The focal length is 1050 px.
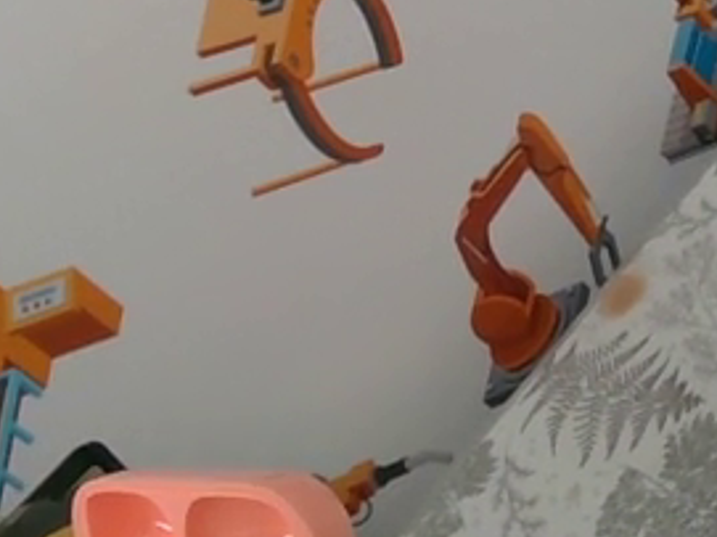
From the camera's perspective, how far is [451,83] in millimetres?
773

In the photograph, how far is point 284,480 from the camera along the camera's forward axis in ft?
0.481

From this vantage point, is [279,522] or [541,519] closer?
[279,522]

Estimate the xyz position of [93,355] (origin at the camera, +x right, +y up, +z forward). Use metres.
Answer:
(-0.183, -0.060, 0.733)

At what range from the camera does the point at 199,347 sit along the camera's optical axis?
0.757m

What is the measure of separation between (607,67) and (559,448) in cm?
31.0

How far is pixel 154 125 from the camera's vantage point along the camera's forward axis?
711 mm

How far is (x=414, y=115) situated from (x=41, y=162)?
0.874 ft

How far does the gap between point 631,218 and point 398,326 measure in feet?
0.709

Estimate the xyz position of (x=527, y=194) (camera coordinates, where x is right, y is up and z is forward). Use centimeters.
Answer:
(13.3, 5.9, 81.5)

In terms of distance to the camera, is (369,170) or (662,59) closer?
(369,170)

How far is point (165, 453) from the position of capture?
0.766 m

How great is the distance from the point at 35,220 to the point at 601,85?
17.26 inches

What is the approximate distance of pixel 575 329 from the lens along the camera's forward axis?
0.761 metres

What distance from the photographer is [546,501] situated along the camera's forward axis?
665 millimetres

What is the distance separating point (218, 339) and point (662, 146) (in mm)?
391

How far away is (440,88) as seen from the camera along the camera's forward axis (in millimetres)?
771

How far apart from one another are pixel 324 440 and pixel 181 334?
141 millimetres

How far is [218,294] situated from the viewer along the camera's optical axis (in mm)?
753

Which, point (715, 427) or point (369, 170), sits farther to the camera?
point (369, 170)

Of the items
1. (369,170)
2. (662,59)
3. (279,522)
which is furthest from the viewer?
(662,59)

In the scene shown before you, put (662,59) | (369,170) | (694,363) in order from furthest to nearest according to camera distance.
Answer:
1. (662,59)
2. (369,170)
3. (694,363)

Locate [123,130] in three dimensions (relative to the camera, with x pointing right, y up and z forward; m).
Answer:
(-0.159, 0.093, 0.705)
